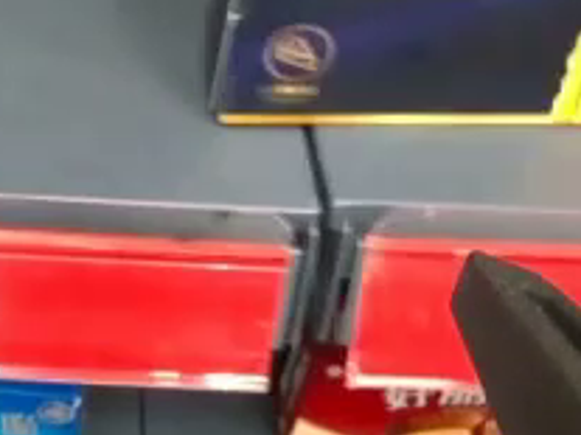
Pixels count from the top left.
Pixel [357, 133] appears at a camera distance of 25.8 centimetres.
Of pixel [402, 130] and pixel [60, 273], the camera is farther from pixel [402, 130].
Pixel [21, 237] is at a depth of 21.8 centimetres.
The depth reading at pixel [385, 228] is 23.8 centimetres.
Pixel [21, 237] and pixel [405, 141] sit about 10.4 centimetres from each other.
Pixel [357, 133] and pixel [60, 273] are 8.8 centimetres apart.
